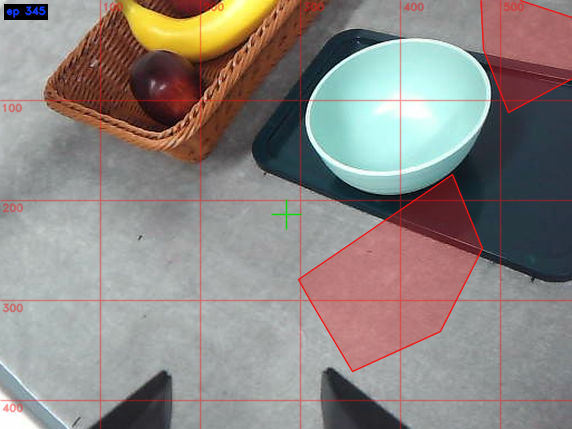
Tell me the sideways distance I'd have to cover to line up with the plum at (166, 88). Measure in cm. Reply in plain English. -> The left/right displacement of the plum at (166, 88) relative to the tool tip is 6.7 cm left.
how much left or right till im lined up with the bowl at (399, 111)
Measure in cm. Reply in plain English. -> Measured left/right from the fingertips, the bowl at (399, 111) sits 12.1 cm right.
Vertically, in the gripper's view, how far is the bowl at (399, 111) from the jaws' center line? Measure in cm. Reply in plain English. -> To line the gripper up with the bowl at (399, 111) in its own frame, it must move 4.2 cm up.
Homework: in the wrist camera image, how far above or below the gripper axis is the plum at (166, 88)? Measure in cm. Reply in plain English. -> In the end effector frame, the vertical misalignment between the approach axis and the plum at (166, 88) is 5.8 cm up.
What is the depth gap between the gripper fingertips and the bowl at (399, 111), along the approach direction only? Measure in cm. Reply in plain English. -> Along the gripper's pointing direction, the bowl at (399, 111) lies ahead of the fingertips by 30.7 cm.
